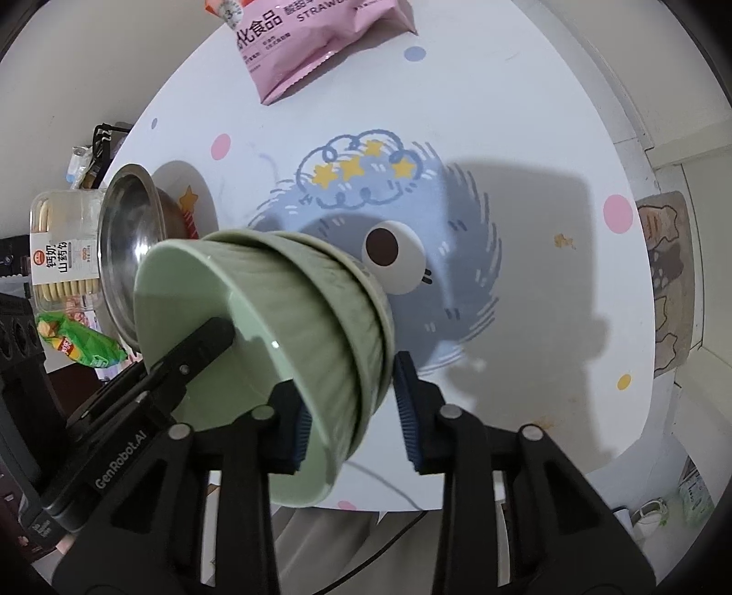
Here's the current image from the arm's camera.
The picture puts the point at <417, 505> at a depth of 200mm.
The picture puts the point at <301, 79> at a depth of 167mm.
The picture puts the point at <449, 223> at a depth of 154mm.
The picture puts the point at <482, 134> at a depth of 135mm.
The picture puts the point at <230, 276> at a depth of 70mm.
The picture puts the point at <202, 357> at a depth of 129mm.
